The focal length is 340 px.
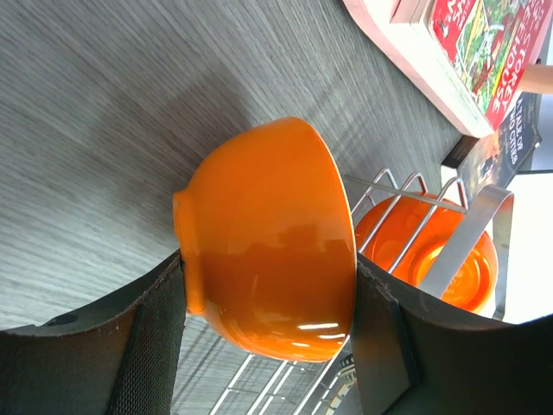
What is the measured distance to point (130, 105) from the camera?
0.150 metres

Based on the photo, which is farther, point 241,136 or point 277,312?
point 241,136

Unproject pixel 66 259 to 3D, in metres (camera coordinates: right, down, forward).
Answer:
(-0.099, 0.024, 0.158)

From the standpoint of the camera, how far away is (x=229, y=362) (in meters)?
0.278

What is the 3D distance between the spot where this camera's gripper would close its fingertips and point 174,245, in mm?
73

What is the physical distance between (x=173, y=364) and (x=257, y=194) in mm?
62

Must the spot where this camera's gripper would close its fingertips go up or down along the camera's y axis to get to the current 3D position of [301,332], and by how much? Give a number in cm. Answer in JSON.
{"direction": "down", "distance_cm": 2.6}

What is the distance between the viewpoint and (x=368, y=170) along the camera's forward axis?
0.303 meters

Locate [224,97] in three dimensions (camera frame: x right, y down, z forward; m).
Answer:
(-0.028, -0.059, 0.179)

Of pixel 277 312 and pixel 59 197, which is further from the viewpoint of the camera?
pixel 59 197

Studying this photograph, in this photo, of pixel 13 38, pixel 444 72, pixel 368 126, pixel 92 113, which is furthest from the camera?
pixel 368 126

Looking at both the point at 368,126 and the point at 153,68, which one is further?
the point at 368,126

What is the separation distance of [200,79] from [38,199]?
9.0 centimetres

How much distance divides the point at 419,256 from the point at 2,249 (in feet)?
0.718

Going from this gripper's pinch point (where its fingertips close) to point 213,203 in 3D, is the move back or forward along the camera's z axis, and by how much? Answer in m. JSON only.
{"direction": "back", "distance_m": 0.024}

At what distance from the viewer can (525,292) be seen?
0.640 meters

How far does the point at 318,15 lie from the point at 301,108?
0.178 feet

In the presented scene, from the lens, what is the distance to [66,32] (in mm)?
125

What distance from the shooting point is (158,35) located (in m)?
0.146

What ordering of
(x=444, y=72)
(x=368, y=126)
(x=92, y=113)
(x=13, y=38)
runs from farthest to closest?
(x=368, y=126), (x=444, y=72), (x=92, y=113), (x=13, y=38)

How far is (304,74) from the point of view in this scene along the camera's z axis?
0.210m

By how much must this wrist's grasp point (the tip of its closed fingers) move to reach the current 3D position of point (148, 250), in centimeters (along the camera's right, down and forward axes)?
(-6.7, 0.4, 3.6)

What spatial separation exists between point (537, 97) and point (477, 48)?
1.109 ft

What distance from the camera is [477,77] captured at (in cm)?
25.4

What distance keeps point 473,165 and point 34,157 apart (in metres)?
0.447

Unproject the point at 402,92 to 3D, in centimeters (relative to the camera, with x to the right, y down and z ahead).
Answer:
(10.7, -10.0, 28.9)

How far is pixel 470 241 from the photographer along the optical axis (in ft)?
0.634
